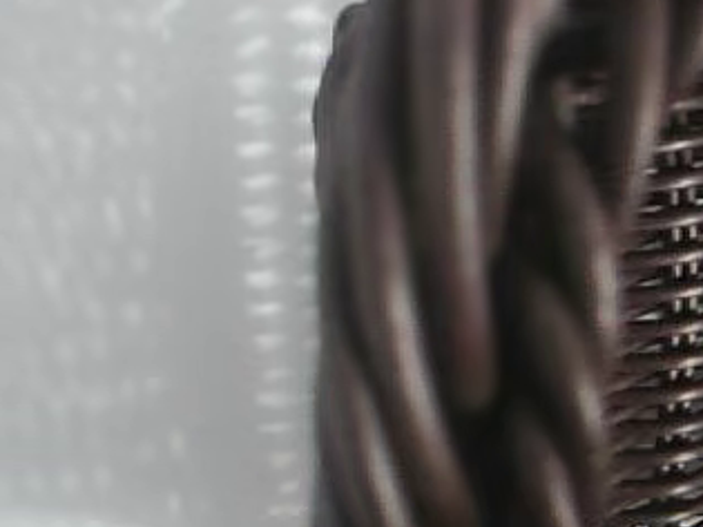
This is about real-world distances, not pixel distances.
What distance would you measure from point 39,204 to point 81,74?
0.074 feet

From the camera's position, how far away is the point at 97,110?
0.644 feet

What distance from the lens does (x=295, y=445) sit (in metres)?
0.22

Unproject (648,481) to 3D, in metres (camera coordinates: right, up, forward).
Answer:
(0.054, -0.040, 0.206)

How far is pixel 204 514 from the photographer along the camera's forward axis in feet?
0.72

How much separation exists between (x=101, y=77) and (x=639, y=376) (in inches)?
4.15

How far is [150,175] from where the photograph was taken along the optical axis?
20.2 centimetres

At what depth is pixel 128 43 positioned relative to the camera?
7.70 inches

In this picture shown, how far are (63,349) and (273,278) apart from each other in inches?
1.51

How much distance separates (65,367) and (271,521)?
5.1cm

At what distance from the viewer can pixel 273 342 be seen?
0.710 feet

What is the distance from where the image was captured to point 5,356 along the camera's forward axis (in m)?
0.20

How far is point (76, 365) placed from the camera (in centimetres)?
20.5

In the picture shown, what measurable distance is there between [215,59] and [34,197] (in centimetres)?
3.8

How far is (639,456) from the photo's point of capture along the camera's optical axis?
0.20 metres

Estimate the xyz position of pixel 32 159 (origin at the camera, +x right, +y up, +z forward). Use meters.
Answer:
(-0.052, 0.017, 0.195)

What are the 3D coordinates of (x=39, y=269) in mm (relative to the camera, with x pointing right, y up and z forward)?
(-52, -1, 199)
